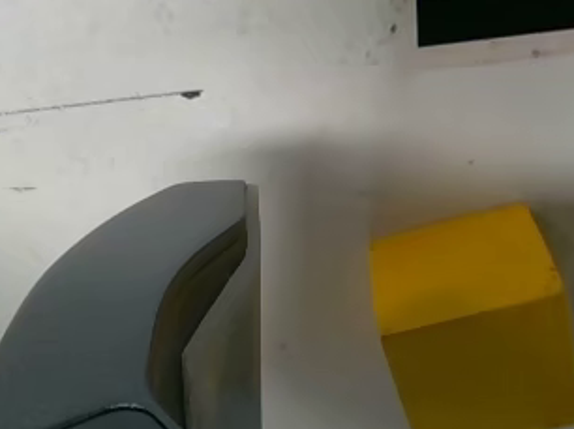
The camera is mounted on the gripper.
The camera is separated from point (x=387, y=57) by 0.17 metres.
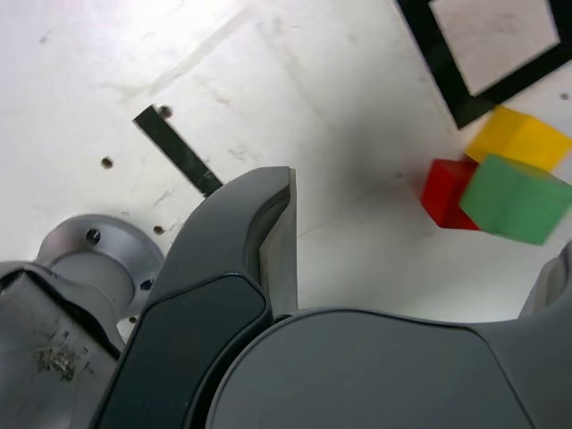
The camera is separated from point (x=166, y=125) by 0.26 metres.
